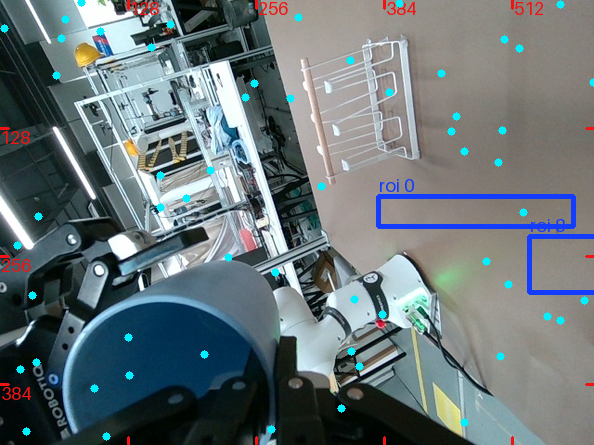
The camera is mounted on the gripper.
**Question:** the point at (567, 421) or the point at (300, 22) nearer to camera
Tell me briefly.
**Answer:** The closer one is the point at (567, 421).

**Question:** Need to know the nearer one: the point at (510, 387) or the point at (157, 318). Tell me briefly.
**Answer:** The point at (157, 318).

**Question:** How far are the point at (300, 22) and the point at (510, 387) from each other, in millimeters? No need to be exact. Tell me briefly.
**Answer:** Around 1083 millimeters.

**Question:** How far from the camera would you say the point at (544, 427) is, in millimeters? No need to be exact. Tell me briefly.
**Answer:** Depth: 714 millimeters.

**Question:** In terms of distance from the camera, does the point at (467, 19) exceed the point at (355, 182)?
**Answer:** no

